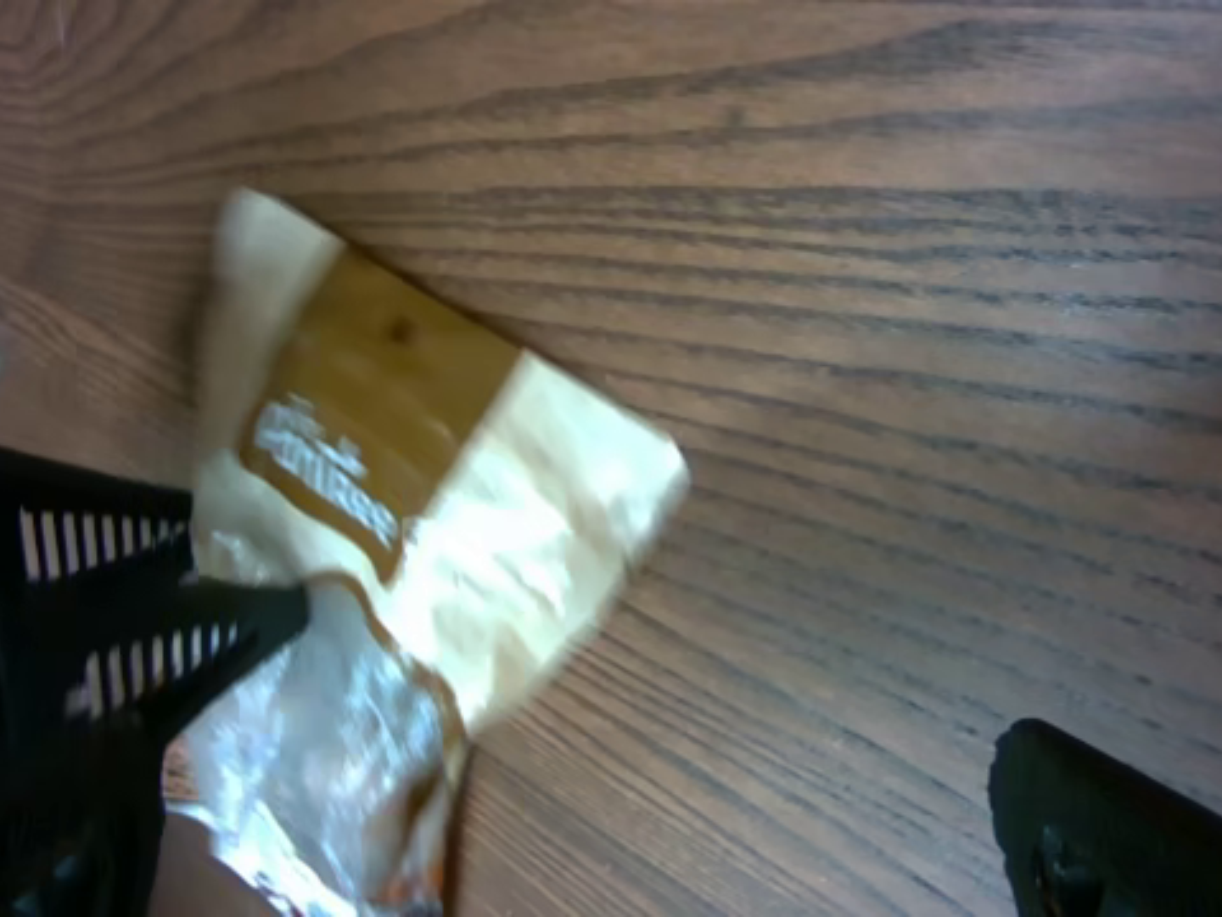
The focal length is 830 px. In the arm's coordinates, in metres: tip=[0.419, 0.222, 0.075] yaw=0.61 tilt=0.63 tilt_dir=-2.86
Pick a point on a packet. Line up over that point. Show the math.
Packet: pixel (434, 482)
Spot straight below the gripper: (837, 555)
Error right in the picture: about -0.102 m
Error up in the picture: about -0.001 m
Picture right, in the arm's axes = (cos(yaw), sin(yaw)) = (cos(0.61), sin(0.61)) = (0.820, 0.573)
Picture up, in the arm's axes = (-sin(yaw), cos(yaw)) = (-0.573, 0.820)
Move = error right * picture right + error up * picture up = -0.102 * (0.820, 0.573) + (-0.001) * (-0.573, 0.820) = (-0.083, -0.059) m
Target = tip + move = (0.419, 0.222) + (-0.083, -0.059) = (0.336, 0.163) m
Length of the move = sqrt((-0.083)^2 + (-0.059)^2) = 0.102 m
Lined up to begin with (within 0.02 m)? 0.102 >= 0.02, so no
